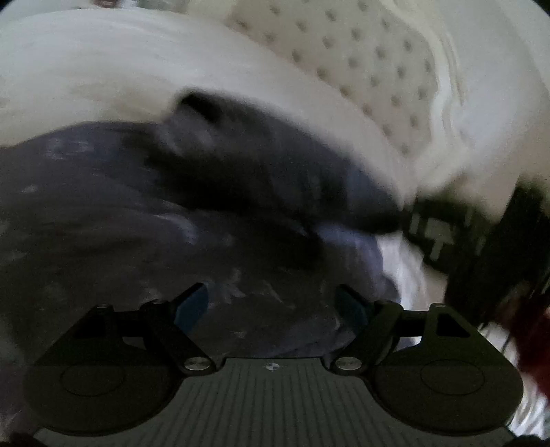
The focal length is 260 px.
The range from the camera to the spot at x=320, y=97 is 106.2 centimeters.
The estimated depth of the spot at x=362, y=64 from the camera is 108.1 centimeters.
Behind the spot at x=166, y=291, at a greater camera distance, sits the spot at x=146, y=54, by 25.8 centimeters.
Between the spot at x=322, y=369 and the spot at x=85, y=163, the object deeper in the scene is the spot at x=85, y=163.
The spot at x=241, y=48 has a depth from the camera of 93.0 centimeters.
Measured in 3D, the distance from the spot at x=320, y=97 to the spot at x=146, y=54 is 83.7 centimeters.
